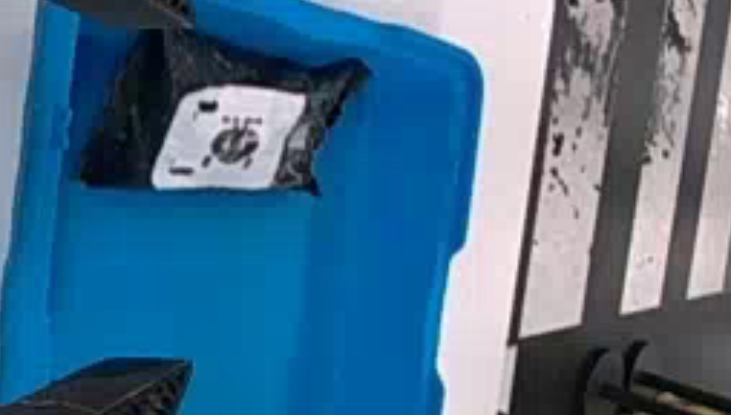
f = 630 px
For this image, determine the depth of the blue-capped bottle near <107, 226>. I can't find the blue-capped bottle in this picture.
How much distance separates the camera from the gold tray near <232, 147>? There isn't a gold tray in this view.
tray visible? yes
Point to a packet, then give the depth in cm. <128, 116>, 28 cm
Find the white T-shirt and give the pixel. I don't see the white T-shirt anywhere in the frame.
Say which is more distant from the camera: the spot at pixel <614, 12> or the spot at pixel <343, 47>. The spot at pixel <614, 12>.
